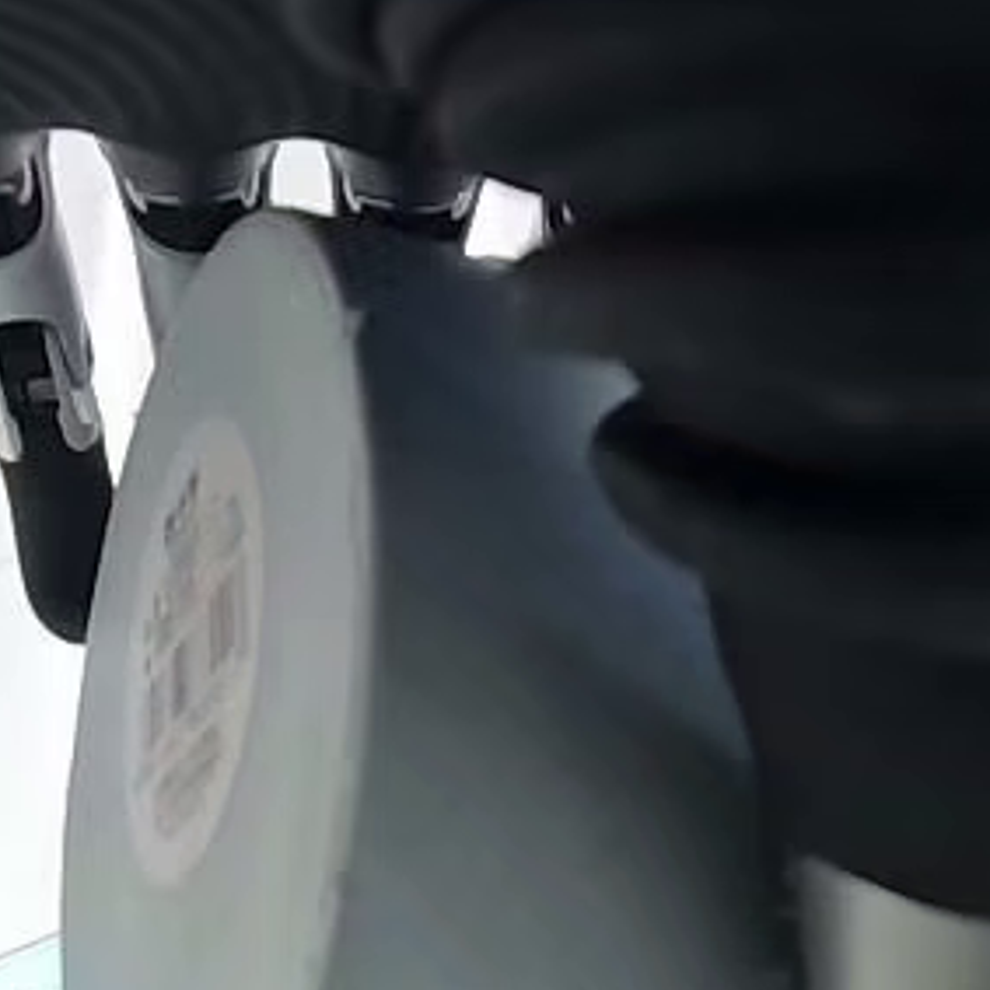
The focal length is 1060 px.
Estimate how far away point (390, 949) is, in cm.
6.9
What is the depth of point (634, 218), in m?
0.06
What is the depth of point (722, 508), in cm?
6.0
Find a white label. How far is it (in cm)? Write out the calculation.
Pixel: (197, 634)
Edges: (171, 884), (217, 421)
Apparent size = √((217 − 171)² + (884 − 421)²) = 465 px
True size ≈ 4.3 cm
Distance from the camera = focal length × true size / apparent size = 1060 × 4.3 / 465 = 9.8 cm
